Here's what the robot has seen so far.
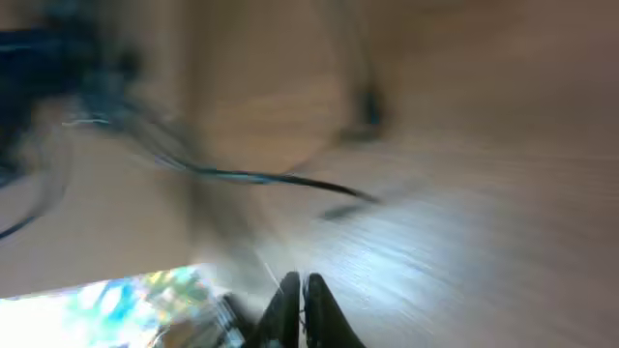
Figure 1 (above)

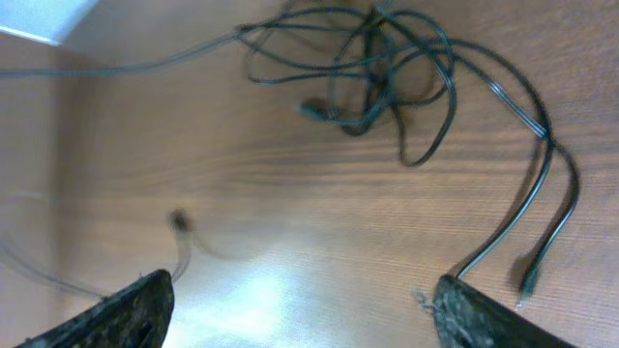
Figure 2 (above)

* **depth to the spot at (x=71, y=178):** 753 millimeters.
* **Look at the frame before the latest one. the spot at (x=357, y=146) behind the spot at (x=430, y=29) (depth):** 61 millimeters.
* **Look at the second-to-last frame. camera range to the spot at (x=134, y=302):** 2279 millimeters.
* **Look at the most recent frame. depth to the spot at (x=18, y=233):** 782 millimeters.
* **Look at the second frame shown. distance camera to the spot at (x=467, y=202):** 217 millimeters.
